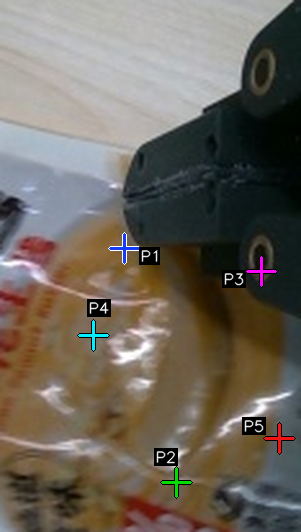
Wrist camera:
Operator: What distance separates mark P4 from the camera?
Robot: The depth at mark P4 is 4.0 in.
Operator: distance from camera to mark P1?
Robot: The distance between the camera and mark P1 comes out to 4.2 in.
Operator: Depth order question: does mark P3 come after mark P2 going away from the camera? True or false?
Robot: False
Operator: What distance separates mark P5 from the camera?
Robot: The distance between the camera and mark P5 comes out to 3.6 in.
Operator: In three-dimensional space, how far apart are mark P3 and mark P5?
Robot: Measured point to point, mark P3 and mark P5 are 1.6 in apart.
